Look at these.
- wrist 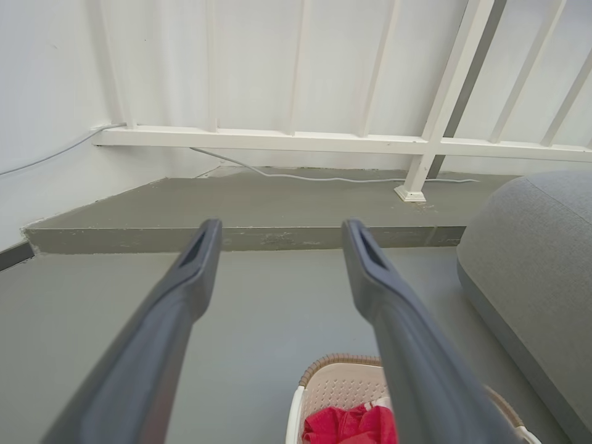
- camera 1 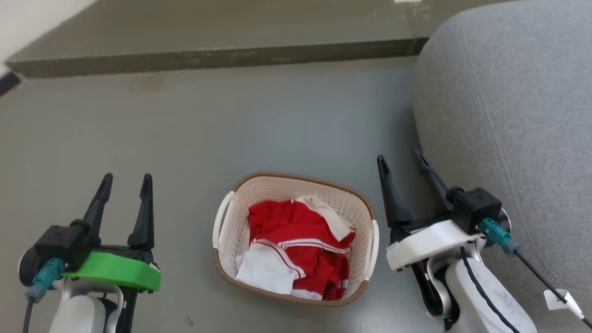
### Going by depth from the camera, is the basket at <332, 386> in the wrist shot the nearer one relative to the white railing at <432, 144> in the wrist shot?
Yes.

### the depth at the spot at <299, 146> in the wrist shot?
0.751m.

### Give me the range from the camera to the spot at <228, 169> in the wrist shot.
0.942m.

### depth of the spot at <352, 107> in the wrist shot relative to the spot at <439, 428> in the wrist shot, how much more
0.789m.

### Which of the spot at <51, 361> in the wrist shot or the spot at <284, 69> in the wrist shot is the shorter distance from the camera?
The spot at <51, 361> in the wrist shot.

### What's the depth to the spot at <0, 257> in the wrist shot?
0.598m.

